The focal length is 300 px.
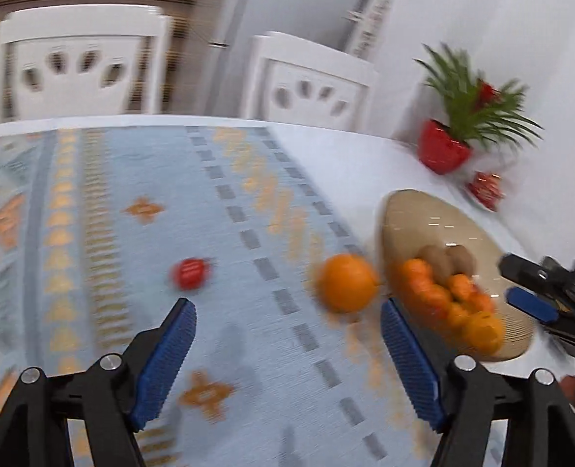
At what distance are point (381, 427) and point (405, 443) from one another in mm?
31

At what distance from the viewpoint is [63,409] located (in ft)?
0.18

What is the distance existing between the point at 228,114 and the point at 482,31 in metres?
0.96

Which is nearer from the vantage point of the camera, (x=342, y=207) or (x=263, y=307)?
(x=263, y=307)

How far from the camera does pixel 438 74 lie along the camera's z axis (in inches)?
25.05

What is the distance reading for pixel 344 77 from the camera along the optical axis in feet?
2.21

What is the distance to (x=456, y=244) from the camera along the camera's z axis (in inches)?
16.46

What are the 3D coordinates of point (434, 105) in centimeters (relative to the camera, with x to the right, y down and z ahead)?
(43.2, -37.1, 75.8)

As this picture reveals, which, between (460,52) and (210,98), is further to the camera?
(210,98)

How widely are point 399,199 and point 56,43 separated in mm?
643

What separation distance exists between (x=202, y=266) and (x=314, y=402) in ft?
0.48

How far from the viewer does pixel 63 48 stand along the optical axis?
364mm

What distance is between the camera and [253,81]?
1.863 feet

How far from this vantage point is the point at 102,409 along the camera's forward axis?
0.05m

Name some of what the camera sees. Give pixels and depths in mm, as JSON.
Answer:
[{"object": "loose red tomato", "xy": [190, 274], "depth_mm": 243}, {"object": "ribbed tan fruit bowl", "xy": [414, 215], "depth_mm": 405}, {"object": "green plant", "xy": [472, 104], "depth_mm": 595}, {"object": "blue patterned cloth", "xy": [90, 215], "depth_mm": 264}]

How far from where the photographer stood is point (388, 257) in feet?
0.93

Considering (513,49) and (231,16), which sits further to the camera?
(231,16)

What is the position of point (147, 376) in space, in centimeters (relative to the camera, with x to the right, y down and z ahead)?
(-3.8, 3.9, 7.0)
